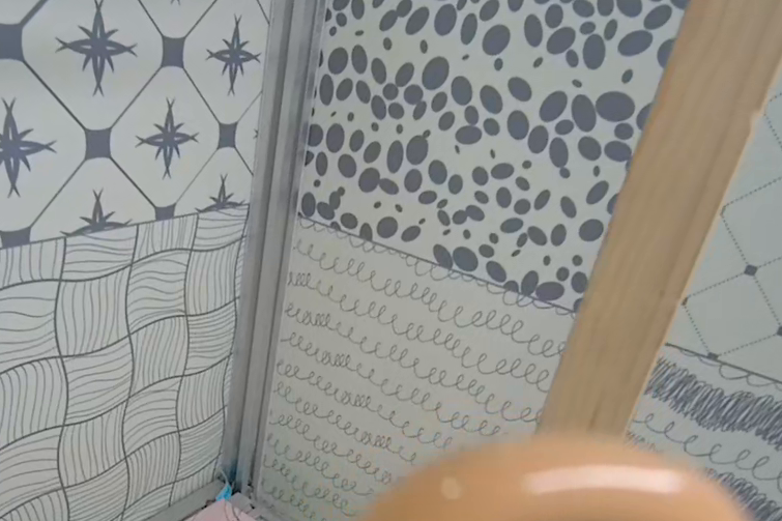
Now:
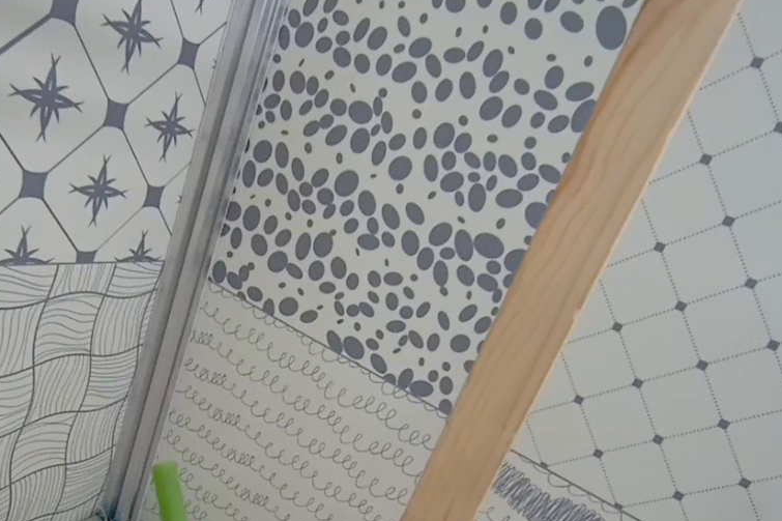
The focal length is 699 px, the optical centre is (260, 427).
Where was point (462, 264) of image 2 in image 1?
[584, 136]
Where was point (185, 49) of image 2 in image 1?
out of view
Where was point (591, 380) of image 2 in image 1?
[766, 244]
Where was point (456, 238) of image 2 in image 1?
[573, 107]
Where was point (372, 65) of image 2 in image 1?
out of view
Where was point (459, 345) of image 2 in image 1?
[590, 232]
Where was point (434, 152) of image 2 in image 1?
[535, 10]
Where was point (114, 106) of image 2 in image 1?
[170, 42]
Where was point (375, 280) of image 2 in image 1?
[481, 177]
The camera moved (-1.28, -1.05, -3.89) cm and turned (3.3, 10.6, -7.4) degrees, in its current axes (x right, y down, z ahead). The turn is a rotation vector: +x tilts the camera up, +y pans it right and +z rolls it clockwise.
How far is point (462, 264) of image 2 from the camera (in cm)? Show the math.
Match in image 1: (584, 136)
Lens distortion: small, but non-square pixels can throw off triangulation
Depth by eye ≈ 55.4 cm
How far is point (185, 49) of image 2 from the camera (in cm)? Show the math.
Match in image 1: out of view, so can't triangulate
Depth by eye ≈ 57.1 cm
